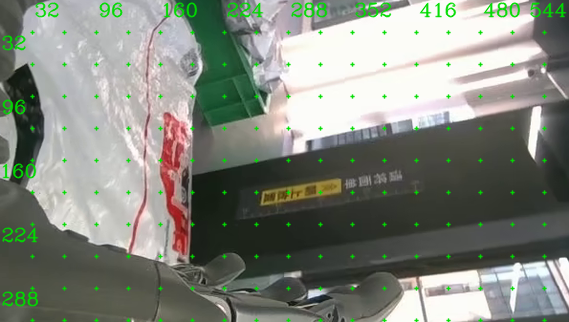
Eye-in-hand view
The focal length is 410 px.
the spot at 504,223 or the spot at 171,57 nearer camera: spot at 504,223
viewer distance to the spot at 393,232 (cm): 34.4
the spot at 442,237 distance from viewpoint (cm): 33.4
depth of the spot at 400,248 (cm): 34.6
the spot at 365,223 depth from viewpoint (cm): 36.0
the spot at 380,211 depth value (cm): 36.4
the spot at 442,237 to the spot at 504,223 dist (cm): 4.8
